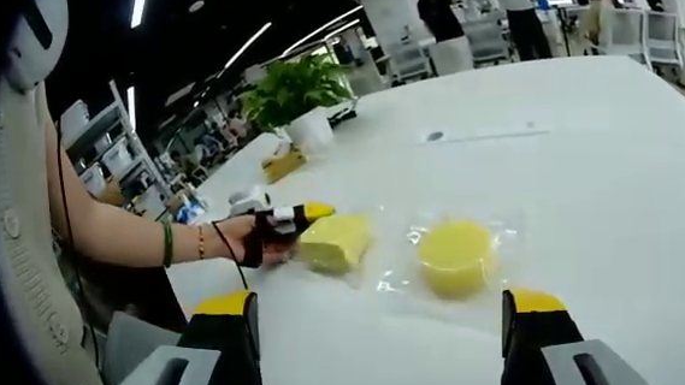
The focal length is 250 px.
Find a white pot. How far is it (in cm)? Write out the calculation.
Location: (309, 132)
Edges: (292, 142), (328, 122)
Size in the image = √((328 − 292)² + (142 − 122)²) = 41 px
Physical size ≈ 13.7 cm
Depth = focal length × physical size / size in the image = 250 × 13.7 / 41 = 83.5 cm
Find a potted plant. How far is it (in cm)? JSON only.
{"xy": [294, 92], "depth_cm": 70.7}
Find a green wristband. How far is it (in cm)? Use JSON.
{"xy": [167, 226], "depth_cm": 27.9}
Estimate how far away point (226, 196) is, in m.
0.896
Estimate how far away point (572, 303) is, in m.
0.164
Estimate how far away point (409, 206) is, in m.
0.390
